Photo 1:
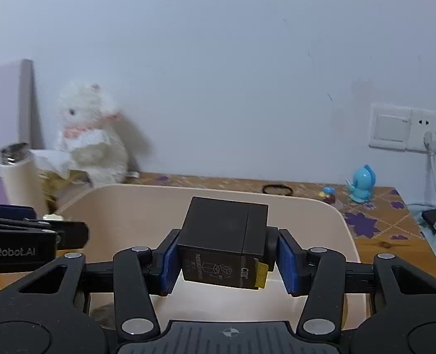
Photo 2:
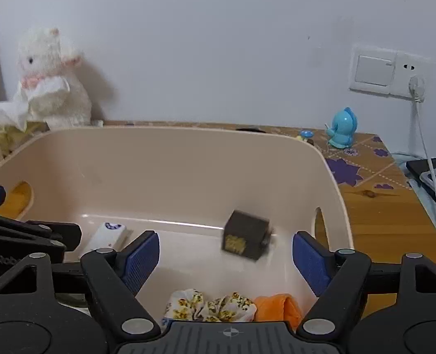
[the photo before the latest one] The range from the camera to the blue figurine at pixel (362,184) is 531 millimeters.
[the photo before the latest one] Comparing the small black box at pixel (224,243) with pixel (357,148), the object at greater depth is pixel (357,148).
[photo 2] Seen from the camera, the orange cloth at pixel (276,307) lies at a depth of 234 millimeters.
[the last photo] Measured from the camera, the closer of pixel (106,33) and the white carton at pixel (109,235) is the white carton at pixel (109,235).
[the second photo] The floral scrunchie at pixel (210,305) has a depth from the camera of 243 millimeters.
